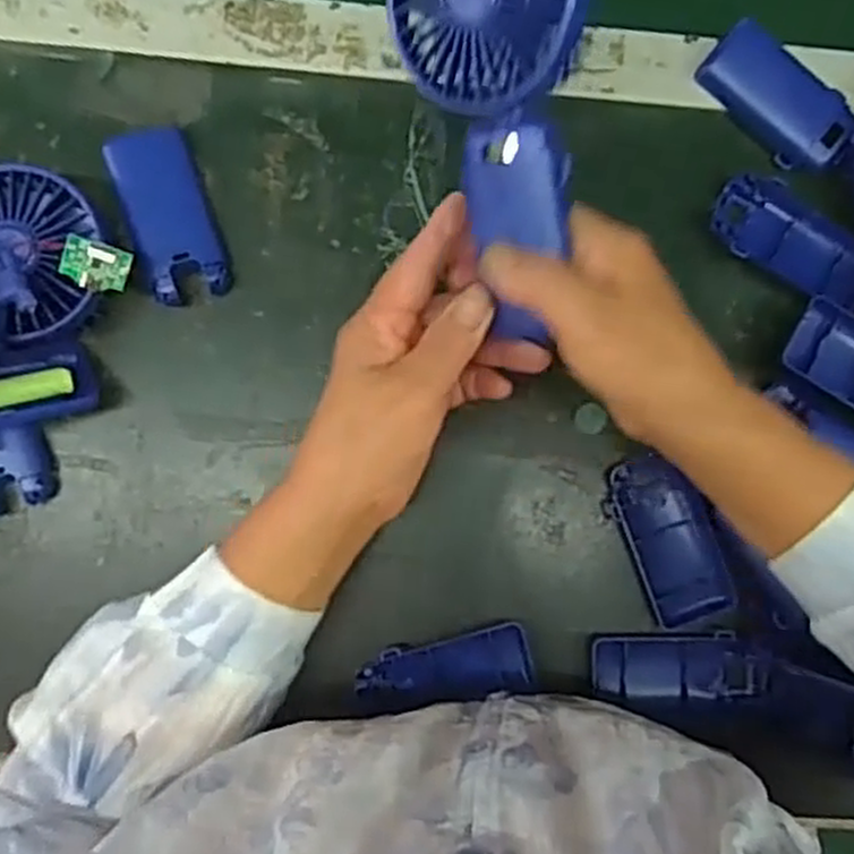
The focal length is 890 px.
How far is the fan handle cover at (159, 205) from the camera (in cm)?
48.3
